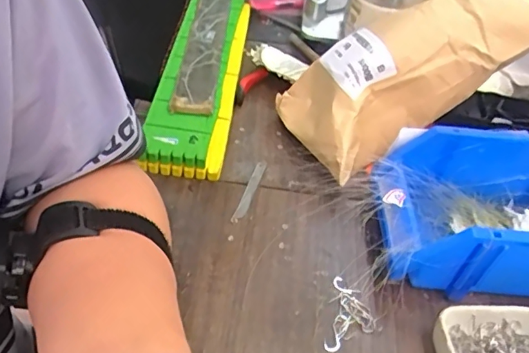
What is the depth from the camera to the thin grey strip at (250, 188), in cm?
45.4
